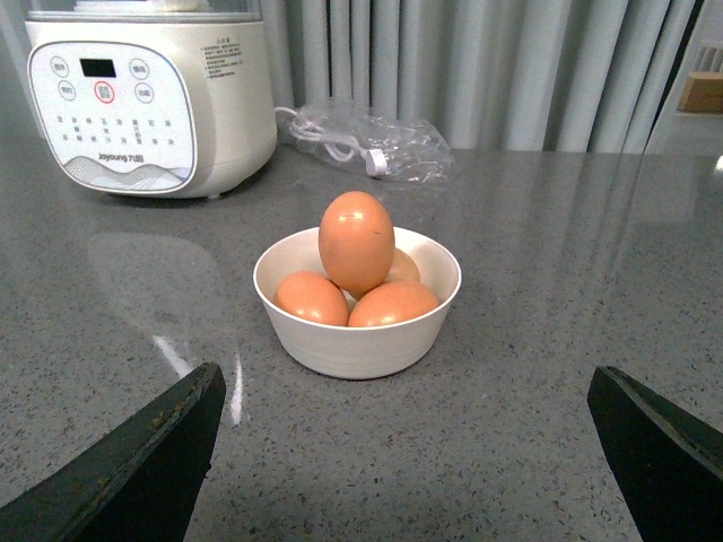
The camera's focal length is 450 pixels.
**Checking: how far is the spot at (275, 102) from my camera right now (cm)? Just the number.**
64.5

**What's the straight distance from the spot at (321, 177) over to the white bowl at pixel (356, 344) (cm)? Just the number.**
35.9

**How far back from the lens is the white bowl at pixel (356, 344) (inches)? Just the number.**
8.7

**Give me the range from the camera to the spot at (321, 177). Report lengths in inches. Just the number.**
21.4

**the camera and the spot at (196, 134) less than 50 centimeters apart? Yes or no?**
yes

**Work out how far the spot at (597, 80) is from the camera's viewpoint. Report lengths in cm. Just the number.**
61.6

